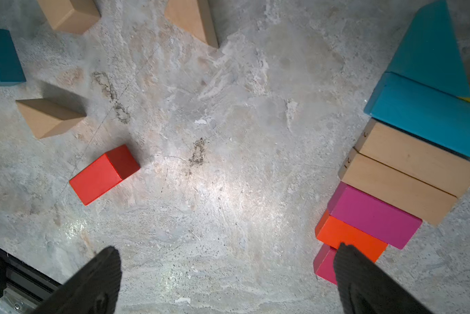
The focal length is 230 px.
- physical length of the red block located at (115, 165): 2.4 in
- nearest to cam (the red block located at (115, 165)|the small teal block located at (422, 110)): the small teal block
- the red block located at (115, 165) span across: 1.1 in
